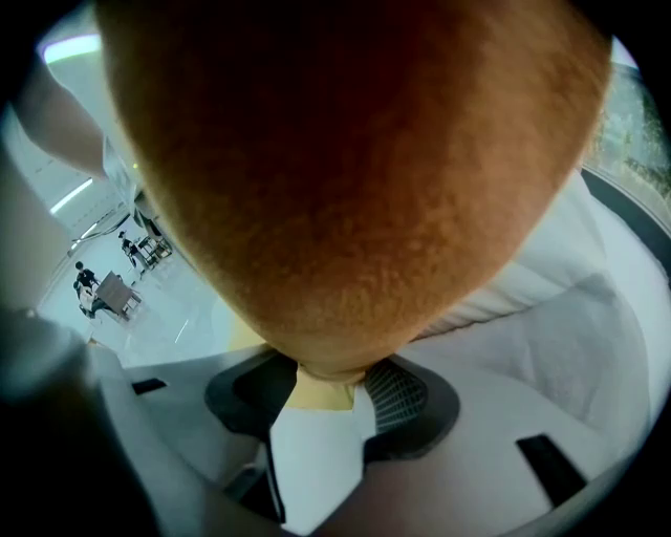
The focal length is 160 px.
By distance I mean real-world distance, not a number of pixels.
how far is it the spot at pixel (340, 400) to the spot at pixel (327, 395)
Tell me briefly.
Roughly 1 inch.
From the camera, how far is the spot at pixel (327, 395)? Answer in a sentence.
The spot at pixel (327, 395) sits about 9 inches away.
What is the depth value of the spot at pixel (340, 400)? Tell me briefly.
Roughly 9 inches from the viewpoint.
